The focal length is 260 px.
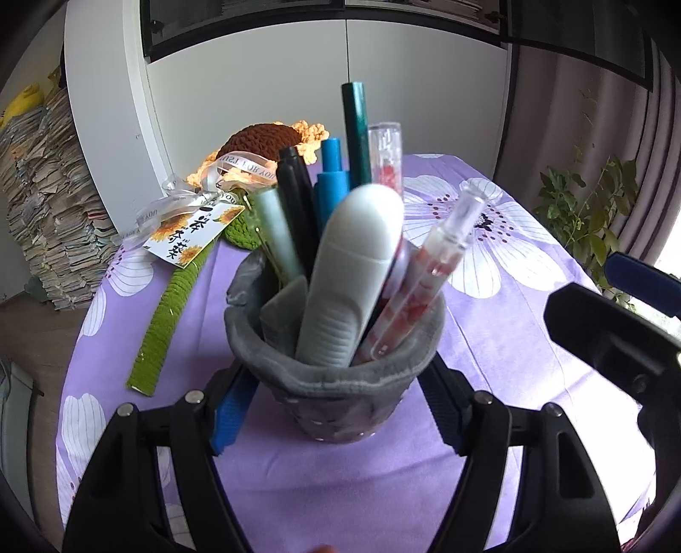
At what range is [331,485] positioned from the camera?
0.360ft

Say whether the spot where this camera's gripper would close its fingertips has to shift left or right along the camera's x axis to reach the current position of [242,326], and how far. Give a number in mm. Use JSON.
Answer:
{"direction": "left", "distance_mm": 29}

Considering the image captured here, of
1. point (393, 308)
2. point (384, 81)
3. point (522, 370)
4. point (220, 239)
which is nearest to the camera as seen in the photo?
point (393, 308)

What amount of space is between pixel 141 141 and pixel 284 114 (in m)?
0.39

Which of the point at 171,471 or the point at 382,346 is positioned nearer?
the point at 382,346

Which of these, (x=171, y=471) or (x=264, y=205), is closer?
(x=264, y=205)

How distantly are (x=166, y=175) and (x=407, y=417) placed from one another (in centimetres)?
78.6

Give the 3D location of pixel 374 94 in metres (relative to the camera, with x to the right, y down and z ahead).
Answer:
(0.085, -0.482, 0.559)

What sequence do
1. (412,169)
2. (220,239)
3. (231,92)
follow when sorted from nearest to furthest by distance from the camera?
1. (220,239)
2. (412,169)
3. (231,92)

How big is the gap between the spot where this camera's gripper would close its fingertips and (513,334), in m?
0.14

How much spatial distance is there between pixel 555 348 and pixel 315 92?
690mm

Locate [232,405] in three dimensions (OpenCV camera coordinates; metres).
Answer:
(-0.038, 0.045, 0.078)

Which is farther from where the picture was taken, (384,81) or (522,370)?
(384,81)

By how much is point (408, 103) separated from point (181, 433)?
78.4cm

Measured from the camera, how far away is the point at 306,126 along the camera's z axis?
1.210 ft

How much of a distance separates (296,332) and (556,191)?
61.5 centimetres

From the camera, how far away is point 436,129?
2.141 feet

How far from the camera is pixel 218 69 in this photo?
0.43m

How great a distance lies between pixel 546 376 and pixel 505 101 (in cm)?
87.7

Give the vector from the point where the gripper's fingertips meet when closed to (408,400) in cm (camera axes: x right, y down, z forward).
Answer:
(4.1, 4.0, 1.3)

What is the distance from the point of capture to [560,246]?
240 mm

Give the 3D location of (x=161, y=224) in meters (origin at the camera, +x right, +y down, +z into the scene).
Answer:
(-0.212, -0.063, 0.250)

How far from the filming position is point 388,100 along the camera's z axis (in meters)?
0.57

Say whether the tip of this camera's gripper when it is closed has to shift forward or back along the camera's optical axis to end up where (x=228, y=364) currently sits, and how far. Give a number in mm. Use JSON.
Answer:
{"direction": "forward", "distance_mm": 34}

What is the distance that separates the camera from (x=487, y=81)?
533mm

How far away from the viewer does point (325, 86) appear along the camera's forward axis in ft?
1.72

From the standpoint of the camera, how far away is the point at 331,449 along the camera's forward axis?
0.410 feet
